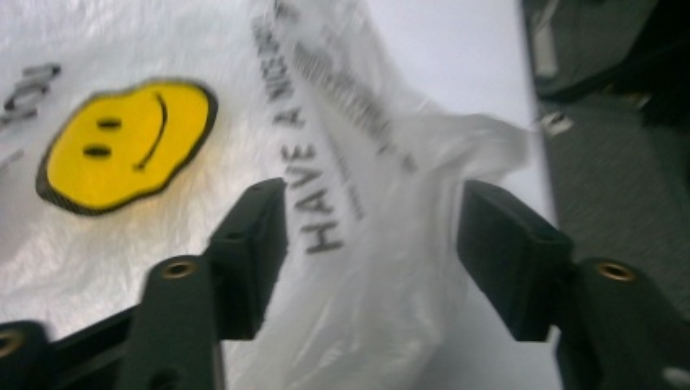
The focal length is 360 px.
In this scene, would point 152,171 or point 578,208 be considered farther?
point 578,208

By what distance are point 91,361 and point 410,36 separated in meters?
0.237

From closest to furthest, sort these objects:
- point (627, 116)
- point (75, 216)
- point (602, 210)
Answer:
point (75, 216), point (602, 210), point (627, 116)

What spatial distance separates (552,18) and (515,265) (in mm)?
1878

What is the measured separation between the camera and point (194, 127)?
18.9 cm

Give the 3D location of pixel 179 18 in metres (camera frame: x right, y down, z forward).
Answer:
(-0.126, -0.135, 0.270)

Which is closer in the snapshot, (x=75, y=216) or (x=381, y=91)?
(x=75, y=216)

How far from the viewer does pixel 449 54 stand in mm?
219

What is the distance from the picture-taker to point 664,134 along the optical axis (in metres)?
1.128

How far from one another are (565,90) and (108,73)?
1389 mm

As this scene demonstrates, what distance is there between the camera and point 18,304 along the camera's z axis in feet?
0.436

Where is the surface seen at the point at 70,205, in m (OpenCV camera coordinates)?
(-0.126, 0.005, 0.161)

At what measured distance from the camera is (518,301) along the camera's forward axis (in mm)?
75

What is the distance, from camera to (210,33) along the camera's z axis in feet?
0.828

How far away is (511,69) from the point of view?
20.8cm

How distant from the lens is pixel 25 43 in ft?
0.865

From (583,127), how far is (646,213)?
0.340 m

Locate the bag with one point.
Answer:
(358,138)
